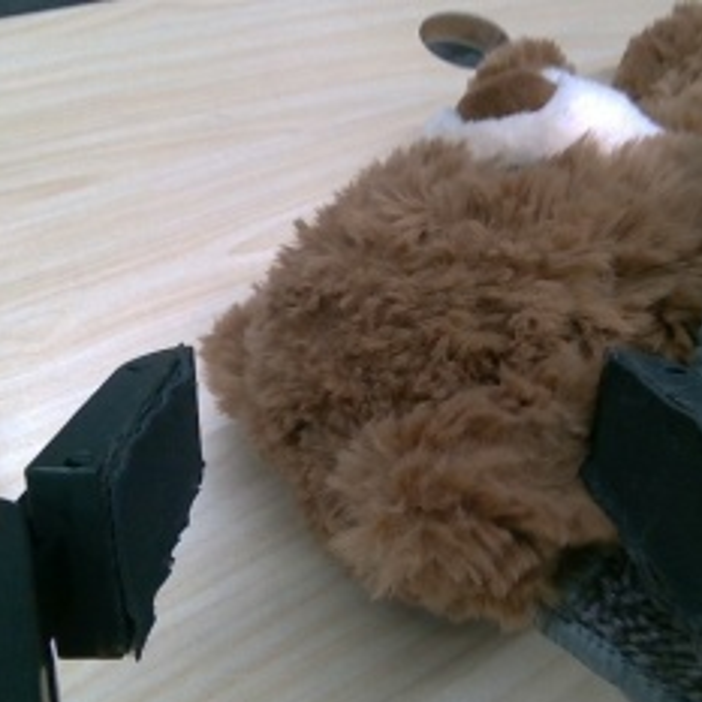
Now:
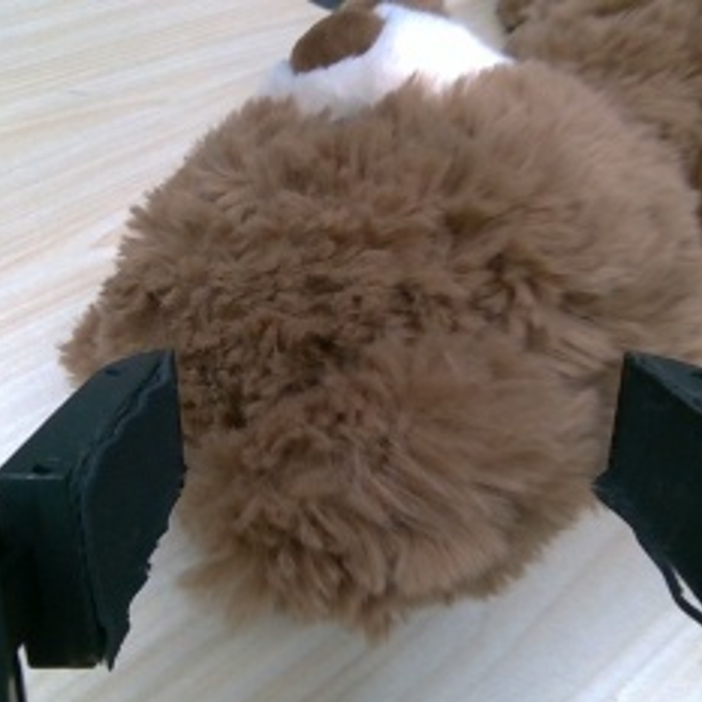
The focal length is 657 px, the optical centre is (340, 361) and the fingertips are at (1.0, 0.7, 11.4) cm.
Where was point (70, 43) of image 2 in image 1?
[218, 73]
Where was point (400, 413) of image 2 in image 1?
[570, 419]
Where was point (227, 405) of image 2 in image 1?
[389, 403]
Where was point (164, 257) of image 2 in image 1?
[338, 266]
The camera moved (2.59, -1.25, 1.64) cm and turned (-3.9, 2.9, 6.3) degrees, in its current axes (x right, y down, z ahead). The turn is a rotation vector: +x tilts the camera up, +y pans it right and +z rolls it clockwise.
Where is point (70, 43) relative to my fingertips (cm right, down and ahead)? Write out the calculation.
Match in image 1: (218, 73)
Lens distortion: small
Corrected for the turn = (218, 73) rotated by (3.9, -2.9, -6.3) degrees = (144, 32)
Parallax in x = 144 - 70 = 74 px
Pixels from centre = 144 - 340 = -196 px
Depth = (focal length * move right - pixels from centre * move ahead) / parallax = (657 * 2.59 - (-196) * 1.64) / 74 = (1701.63 - (-321.44)) / 74 = 2023.07 / 74 = 27.3 cm
Right of the camera: about -11.3 cm
Down from the camera: about -13.4 cm
From the fingertips = (right, down, depth) - fingertips = (-11.3, -13.4, 27.3) - (1.0, 0.7, 11.4) = (-12.3, -14.1, 15.9) cm
Between the fingers? no
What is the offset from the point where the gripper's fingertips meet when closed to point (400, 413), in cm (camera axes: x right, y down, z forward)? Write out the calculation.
Match in image 1: (570, 419)
Lens distortion: small
Corrected for the turn = (570, 419) rotated by (3.9, -2.9, -6.3) degrees = (535, 350)
Parallax in x = 535 - 400 = 135 px
Pixels from centre = 535 - 340 = 195 px
Depth = (focal length * move right - pixels from centre * move ahead) / parallax = (657 * 2.59 - 195 * 1.64) / 135 = (1701.63 - 319.8) / 135 = 1381.83 / 135 = 10.2 cm
Right of the camera = (x - centre x) * depth / focal length = (400 - 340) * 10.2 / 657 = 0.9 cm
Down from the camera = (y - centre y) * depth / focal length = (413 - 361) * 10.2 / 657 = 0.8 cm
From the fingertips = (right, down, depth) - fingertips = (0.9, 0.8, 10.2) - (1.0, 0.7, 11.4) = (-0.1, 0.1, -1.2) cm
Between the fingers? yes
